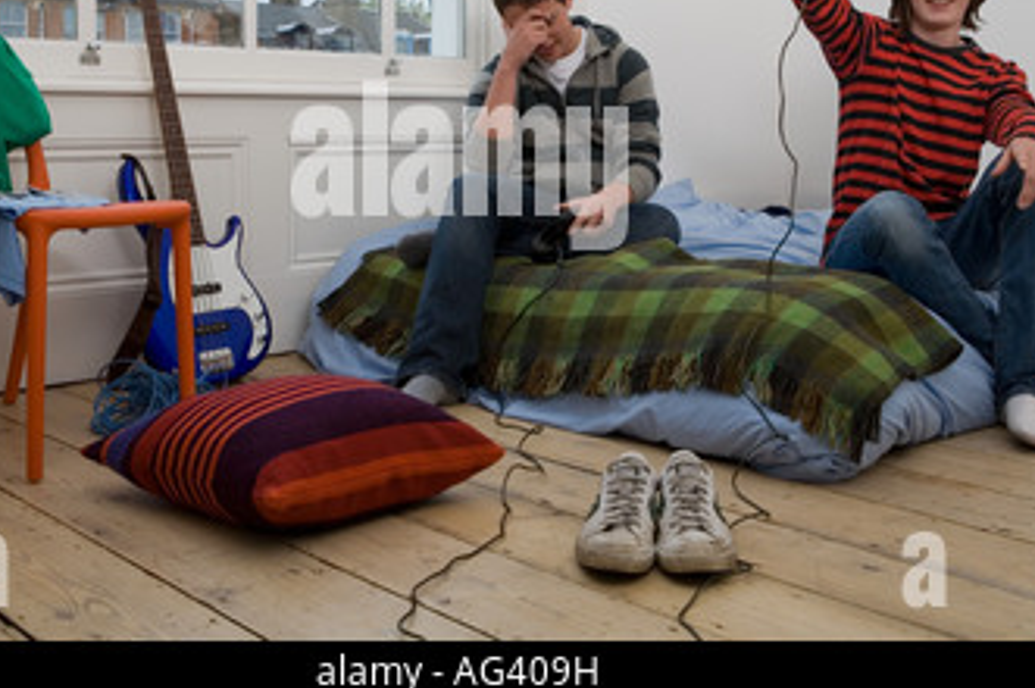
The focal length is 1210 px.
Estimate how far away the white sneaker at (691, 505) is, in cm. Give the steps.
Opposite edges: (688, 450), (687, 576)
True span across the view ~ 13.7 cm
Span in the image = sqrt((688 - 687)**2 + (576 - 450)**2) = 126 px
Distance from the camera = focal length * true span / span in the image = 1210 * 13.7 / 126 = 131.6 cm
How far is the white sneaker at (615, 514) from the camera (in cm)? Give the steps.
Opposite edges: (622, 454), (621, 576)
True span across the view ~ 13.4 cm
Span in the image = sqrt((622 - 621)**2 + (576 - 454)**2) = 122 px
Distance from the camera = focal length * true span / span in the image = 1210 * 13.4 / 122 = 132.9 cm
